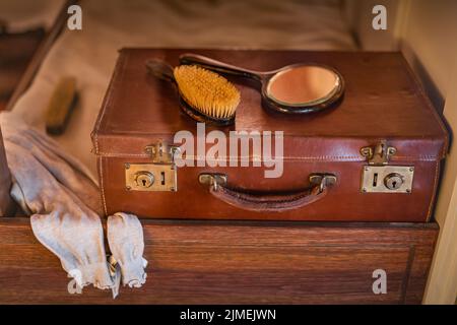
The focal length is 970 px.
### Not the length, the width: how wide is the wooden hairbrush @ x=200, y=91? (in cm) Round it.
around 7 cm

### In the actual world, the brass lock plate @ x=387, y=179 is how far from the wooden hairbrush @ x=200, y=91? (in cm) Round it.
around 30 cm

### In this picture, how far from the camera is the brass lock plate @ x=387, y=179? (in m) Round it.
around 1.39 m

